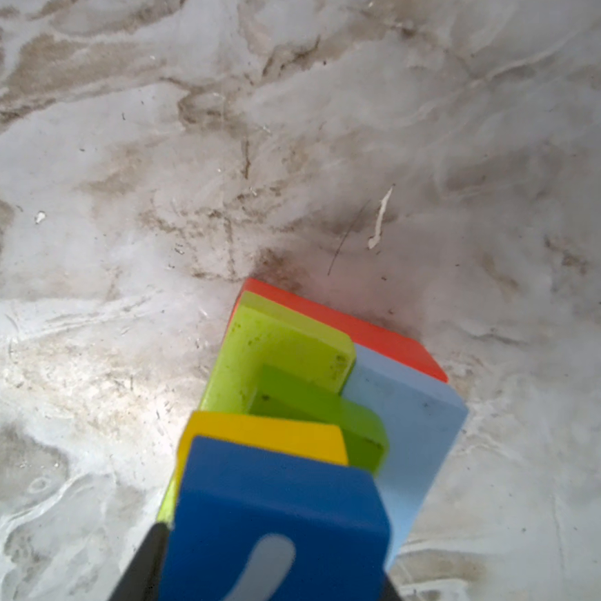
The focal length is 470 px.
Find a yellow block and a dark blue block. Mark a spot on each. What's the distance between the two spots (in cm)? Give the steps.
Yellow block: at (306, 439), depth ~ 8.5 cm
Dark blue block: at (270, 588), depth ~ 6.5 cm
Gap across the image ~ 1.5 cm
Depth gap = 8.5 - 6.5 = 2.0 cm
Distance = sqrt(gap across the image**2 + depth gap**2) = sqrt(1.5**2 + 2.0**2) = 2.5 cm
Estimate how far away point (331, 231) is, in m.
0.147
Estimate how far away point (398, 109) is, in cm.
14.0
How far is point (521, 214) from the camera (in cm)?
14.2
